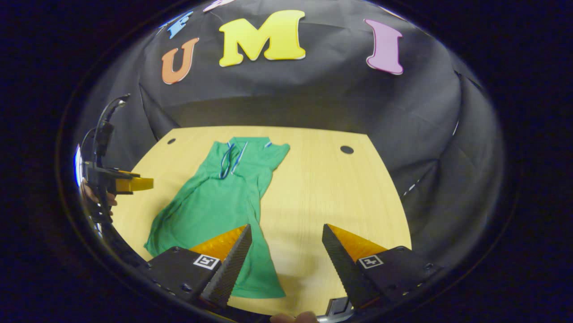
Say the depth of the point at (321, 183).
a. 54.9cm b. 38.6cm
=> b
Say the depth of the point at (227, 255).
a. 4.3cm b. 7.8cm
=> b
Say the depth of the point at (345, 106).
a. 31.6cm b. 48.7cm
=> b
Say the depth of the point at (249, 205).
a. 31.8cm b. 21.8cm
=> a
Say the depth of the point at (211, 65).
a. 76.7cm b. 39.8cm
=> b
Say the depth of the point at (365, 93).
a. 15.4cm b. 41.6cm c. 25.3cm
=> b
